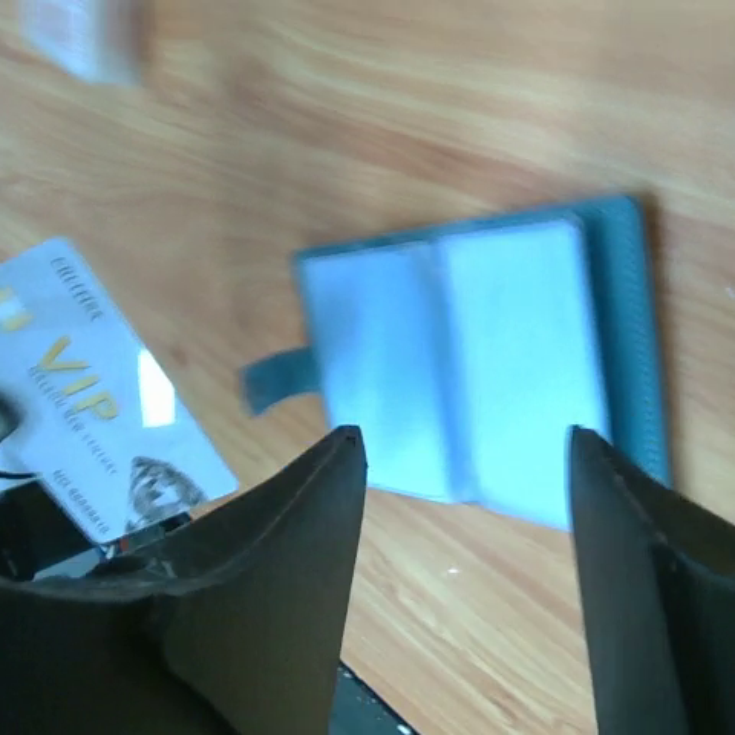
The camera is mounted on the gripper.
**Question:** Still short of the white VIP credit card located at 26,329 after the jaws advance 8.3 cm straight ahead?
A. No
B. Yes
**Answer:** A

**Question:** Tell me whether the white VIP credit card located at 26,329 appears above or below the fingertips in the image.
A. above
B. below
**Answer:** A

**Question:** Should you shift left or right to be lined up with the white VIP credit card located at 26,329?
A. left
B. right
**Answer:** A

